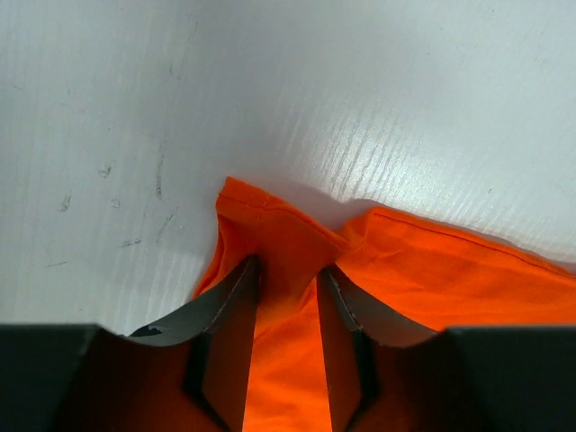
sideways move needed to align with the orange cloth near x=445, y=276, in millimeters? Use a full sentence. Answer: The left/right gap between the gripper fingers and the orange cloth near x=445, y=276 measures 71 millimeters to the right.
